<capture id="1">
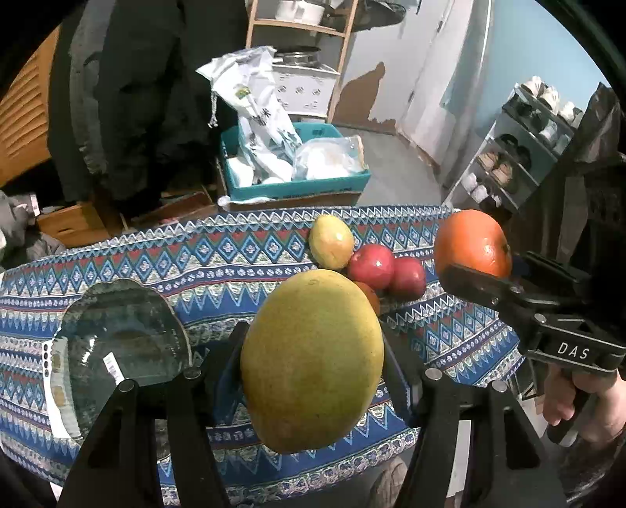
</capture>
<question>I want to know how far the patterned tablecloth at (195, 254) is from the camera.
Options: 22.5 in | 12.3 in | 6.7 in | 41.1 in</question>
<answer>12.3 in</answer>
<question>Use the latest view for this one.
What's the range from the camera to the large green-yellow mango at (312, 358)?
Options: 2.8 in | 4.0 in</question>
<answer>2.8 in</answer>
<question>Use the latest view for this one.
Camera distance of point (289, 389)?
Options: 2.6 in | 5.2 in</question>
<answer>2.6 in</answer>
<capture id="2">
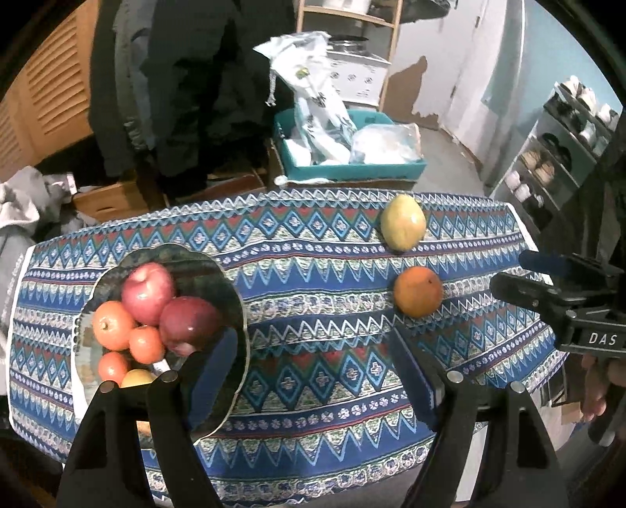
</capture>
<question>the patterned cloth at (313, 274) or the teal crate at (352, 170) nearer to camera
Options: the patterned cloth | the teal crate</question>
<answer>the patterned cloth</answer>
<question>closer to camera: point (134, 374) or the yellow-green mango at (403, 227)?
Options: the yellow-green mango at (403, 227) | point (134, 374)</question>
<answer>point (134, 374)</answer>
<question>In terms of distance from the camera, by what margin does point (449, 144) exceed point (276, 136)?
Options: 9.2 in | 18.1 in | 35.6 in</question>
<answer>35.6 in</answer>
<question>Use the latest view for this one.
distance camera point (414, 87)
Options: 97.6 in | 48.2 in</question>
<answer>48.2 in</answer>
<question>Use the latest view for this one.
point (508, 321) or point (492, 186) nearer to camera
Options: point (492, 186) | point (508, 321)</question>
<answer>point (508, 321)</answer>
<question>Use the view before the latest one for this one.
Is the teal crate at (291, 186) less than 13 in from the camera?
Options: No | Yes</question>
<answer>No</answer>
